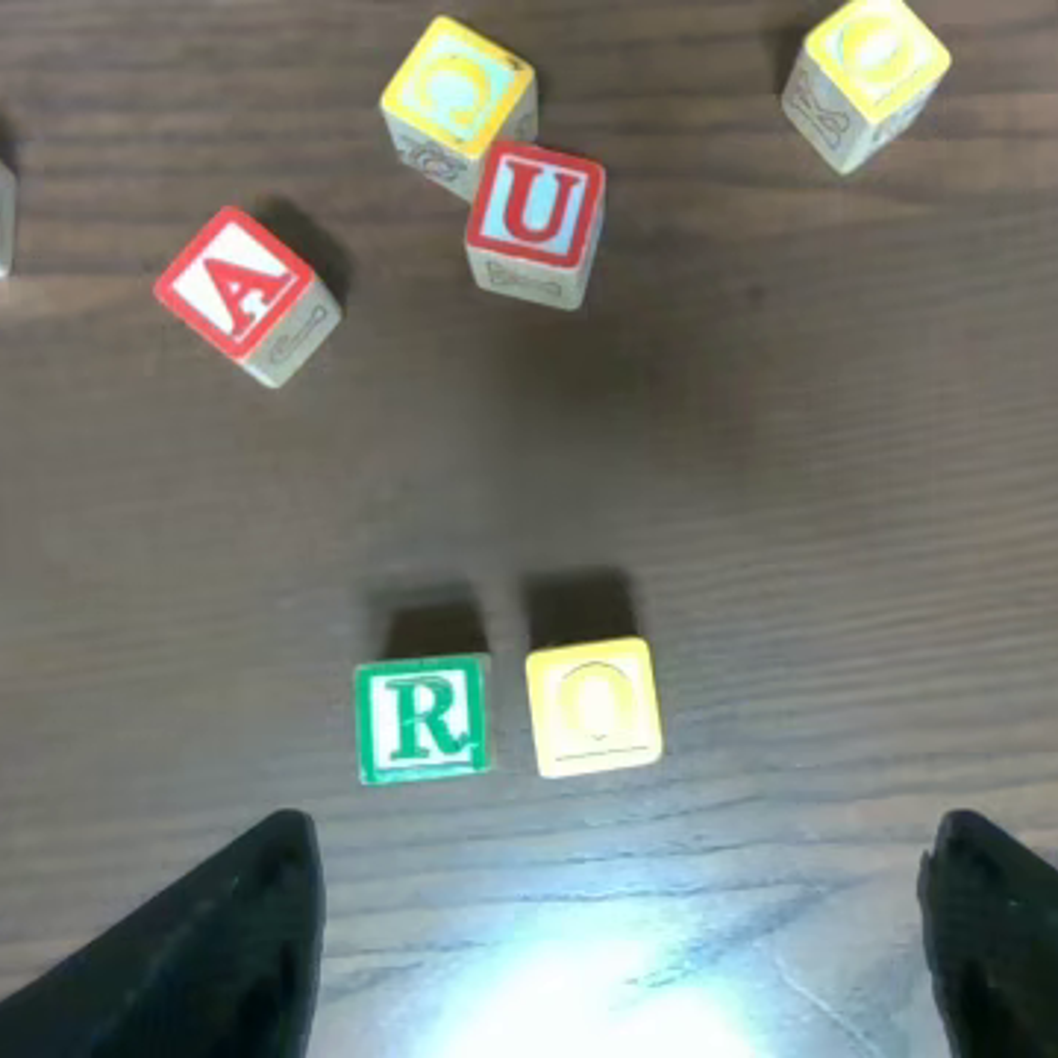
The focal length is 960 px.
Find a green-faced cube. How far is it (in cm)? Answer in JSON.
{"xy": [415, 695], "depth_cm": 22.6}
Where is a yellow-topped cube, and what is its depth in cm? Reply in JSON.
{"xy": [874, 60], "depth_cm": 24.7}
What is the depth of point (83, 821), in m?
0.25
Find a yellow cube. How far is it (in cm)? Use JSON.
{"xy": [592, 680], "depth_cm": 22.8}
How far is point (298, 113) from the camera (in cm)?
27.1
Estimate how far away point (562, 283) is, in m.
0.25
